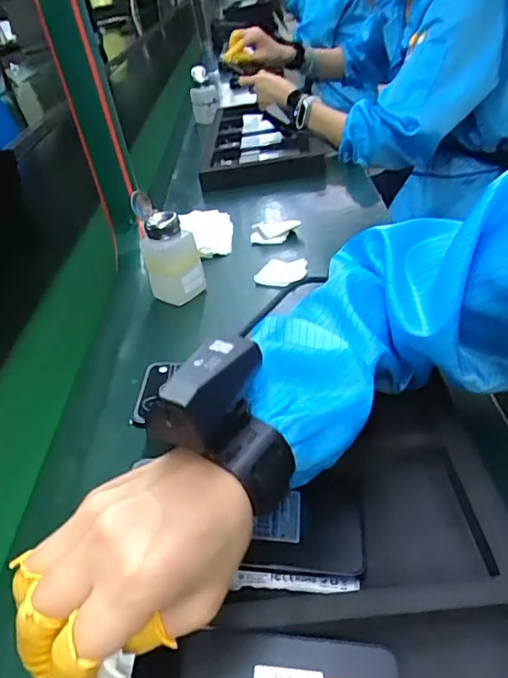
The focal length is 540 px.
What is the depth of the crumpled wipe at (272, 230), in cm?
74.5
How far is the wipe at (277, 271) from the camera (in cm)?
66.4
